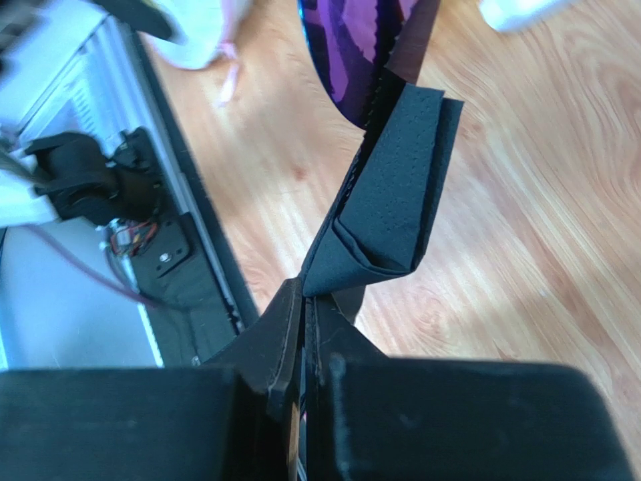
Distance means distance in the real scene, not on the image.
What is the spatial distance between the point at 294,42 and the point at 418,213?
1.391 feet

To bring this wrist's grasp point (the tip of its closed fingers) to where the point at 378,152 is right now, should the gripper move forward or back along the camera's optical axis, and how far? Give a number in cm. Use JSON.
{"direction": "back", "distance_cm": 4.3}

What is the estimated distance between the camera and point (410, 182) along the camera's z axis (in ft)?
0.333

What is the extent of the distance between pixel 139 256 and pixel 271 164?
0.225m

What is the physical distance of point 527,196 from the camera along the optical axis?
35.0 cm

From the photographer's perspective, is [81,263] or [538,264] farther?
[81,263]

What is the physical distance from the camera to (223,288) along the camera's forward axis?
49.3 cm

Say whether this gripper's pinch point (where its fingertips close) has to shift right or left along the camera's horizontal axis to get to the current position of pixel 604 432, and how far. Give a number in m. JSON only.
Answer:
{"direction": "right", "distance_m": 0.028}

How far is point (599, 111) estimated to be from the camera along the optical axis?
331mm

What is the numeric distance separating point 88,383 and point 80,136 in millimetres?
488

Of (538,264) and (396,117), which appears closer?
(396,117)

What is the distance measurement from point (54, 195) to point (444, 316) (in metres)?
0.389

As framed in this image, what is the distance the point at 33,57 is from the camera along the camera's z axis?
25.34 inches

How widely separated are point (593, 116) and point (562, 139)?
0.085 feet

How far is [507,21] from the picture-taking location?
13.61 inches

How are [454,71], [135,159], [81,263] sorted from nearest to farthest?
[454,71]
[135,159]
[81,263]

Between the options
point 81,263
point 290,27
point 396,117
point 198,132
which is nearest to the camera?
point 396,117

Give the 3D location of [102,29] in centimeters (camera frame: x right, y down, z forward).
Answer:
(-33.0, -31.9, 63.1)

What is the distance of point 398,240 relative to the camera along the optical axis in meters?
0.106

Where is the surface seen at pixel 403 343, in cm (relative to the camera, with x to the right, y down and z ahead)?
(7.4, 9.2, 38.9)

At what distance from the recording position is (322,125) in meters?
0.443

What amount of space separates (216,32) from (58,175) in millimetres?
229

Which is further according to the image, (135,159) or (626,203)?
(135,159)

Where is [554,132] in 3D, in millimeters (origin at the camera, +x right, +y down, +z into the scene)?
(184, -85, 344)

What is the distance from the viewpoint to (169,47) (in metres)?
0.516

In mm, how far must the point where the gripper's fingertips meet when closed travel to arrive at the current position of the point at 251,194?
345

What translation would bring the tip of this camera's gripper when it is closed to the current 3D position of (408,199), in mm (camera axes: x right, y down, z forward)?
(28, -26, -47)
